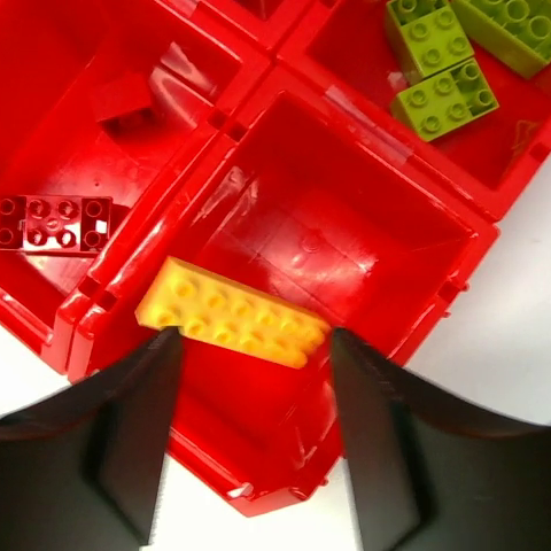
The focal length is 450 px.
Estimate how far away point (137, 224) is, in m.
0.187
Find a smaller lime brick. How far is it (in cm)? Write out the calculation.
Location: (454, 98)
Endpoints: (430, 78), (455, 128)
Apparent span = sqrt((455 - 430)^2 + (128 - 78)^2) = 56 px
Physical span ≈ 3.0 cm
Distance from the camera = focal length * physical span / apparent span = 450 * 3.0 / 56 = 24.1 cm
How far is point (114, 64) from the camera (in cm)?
26.3
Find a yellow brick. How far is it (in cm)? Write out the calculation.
Location: (216, 310)
Endpoints: (223, 347), (244, 285)
Apparent span = sqrt((244 - 223)^2 + (347 - 285)^2) = 65 px
Physical span ≈ 2.9 cm
Distance from the camera = focal length * physical span / apparent span = 450 * 2.9 / 65 = 20.1 cm
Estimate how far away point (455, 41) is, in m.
0.244
